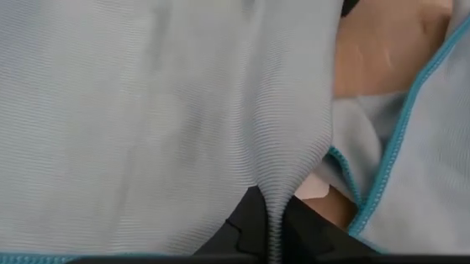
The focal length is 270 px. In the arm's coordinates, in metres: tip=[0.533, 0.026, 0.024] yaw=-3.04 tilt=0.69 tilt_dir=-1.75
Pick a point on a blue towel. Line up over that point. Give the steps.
Blue towel: pixel (277, 202)
Spot straight below the gripper: (252, 208)
Offset right in the image ≈ -0.003 m
Offset up in the image ≈ -0.004 m
Image right, in the arm's axes = (cos(yaw), sin(yaw)) = (cos(-3.04), sin(-3.04)) = (-0.995, -0.101)
Image up, in the arm's axes = (-sin(yaw), cos(yaw)) = (0.101, -0.995)
Move = offset right * image right + offset up * image up = -0.003 * (-0.995, -0.101) + (-0.004) * (0.101, -0.995) = (0.003, 0.004) m
New position = tip + move = (0.533, 0.026) + (0.003, 0.004) = (0.536, 0.030) m
Length of the move = sqrt(0.003^2 + 0.004^2) = 0.005 m
Lined up already (within 0.02 m)? 0.005 < 0.02, so yes
